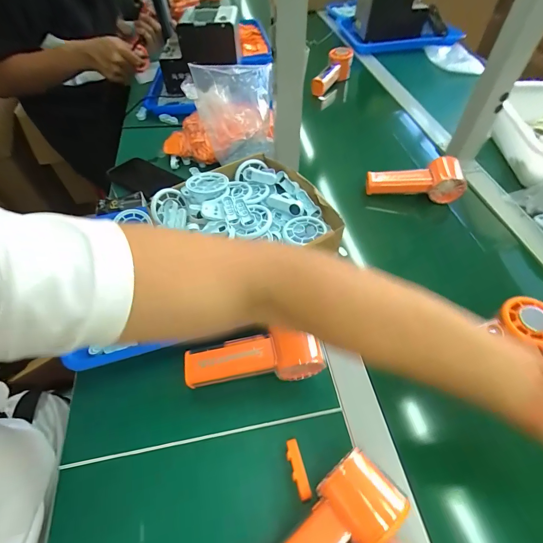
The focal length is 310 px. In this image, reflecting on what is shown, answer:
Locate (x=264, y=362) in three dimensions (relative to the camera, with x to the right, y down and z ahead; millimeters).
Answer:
(-8, 100, 345)

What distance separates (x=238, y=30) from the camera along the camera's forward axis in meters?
0.782

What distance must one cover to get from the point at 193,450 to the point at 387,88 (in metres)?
1.104

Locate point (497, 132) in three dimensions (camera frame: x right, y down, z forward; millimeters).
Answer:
(413, -254, 573)

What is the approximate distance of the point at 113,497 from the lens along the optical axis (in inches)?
12.73

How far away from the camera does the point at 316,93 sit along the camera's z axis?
0.723 meters

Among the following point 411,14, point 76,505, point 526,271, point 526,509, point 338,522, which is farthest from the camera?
point 411,14

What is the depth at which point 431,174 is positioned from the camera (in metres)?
0.500

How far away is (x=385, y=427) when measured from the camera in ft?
0.962

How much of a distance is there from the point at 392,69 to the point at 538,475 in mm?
1050

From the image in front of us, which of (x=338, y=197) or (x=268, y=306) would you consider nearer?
(x=268, y=306)

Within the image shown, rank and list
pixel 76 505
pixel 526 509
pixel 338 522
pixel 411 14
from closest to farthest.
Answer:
pixel 338 522 → pixel 76 505 → pixel 526 509 → pixel 411 14

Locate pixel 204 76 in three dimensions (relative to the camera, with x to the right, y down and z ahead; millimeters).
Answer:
(-104, -304, 487)

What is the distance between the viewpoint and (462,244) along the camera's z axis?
0.576 m

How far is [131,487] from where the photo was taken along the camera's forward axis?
33.0cm

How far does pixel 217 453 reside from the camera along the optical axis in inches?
13.62

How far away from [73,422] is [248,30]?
0.978 meters

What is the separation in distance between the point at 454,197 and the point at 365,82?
644 millimetres

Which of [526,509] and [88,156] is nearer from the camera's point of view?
[526,509]

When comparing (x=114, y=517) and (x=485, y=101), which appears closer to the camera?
(x=114, y=517)

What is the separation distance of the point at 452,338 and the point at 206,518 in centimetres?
31.4

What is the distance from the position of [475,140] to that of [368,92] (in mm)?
587

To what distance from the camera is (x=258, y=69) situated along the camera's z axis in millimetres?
468
